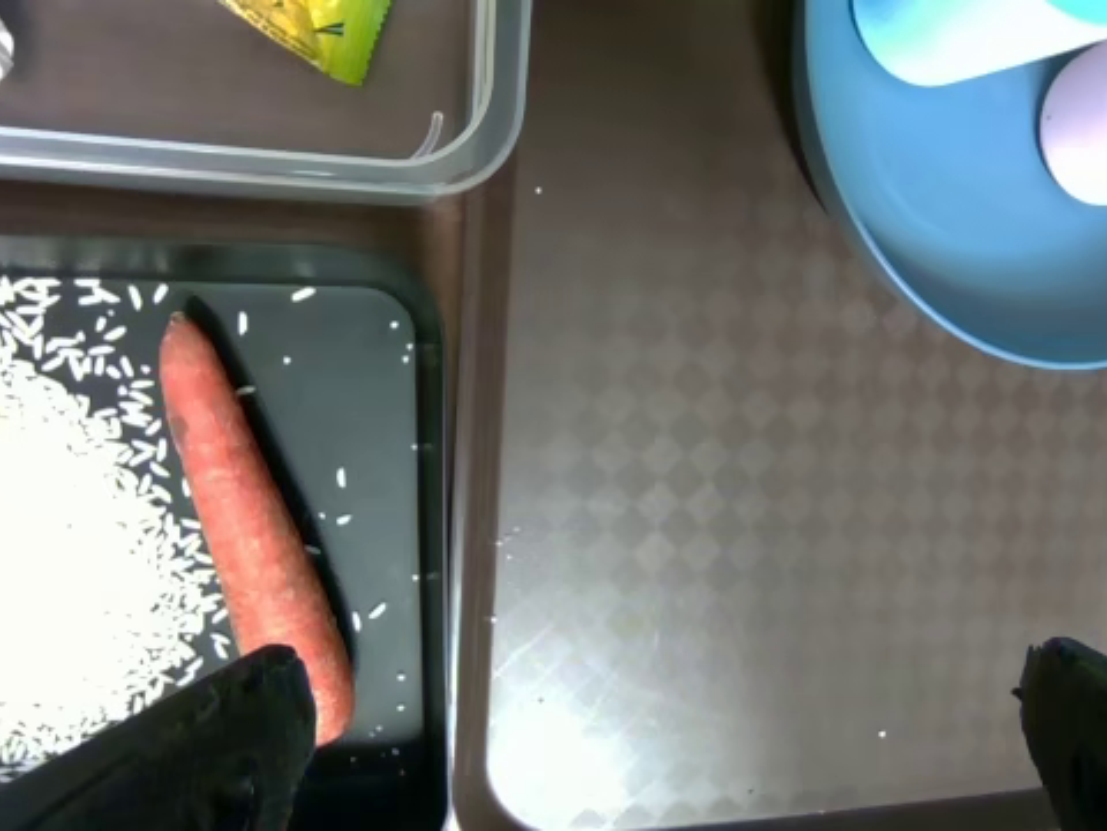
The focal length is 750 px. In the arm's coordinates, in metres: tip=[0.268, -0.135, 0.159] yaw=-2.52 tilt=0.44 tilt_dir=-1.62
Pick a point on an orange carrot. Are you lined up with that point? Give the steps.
Orange carrot: at (268, 578)
Going straight down, the gripper lands at: (522, 461)
Gap right in the image ~ -0.076 m
Gap up in the image ~ -0.028 m
Image right, in the arm's axes = (cos(yaw), sin(yaw)) = (cos(-2.52), sin(-2.52)) = (-0.813, -0.582)
Image up, in the arm's axes = (-sin(yaw), cos(yaw)) = (0.582, -0.813)
Move = gap right * image right + gap up * image up = -0.076 * (-0.813, -0.582) + (-0.028) * (0.582, -0.813) = (0.045, 0.067) m
Target = tip + move = (0.268, -0.135) + (0.045, 0.067) = (0.313, -0.068) m
Distance to move = sqrt(0.045**2 + 0.067**2) = 0.081 m
Lined up (within 0.02 m)? 0.081 >= 0.02, so no
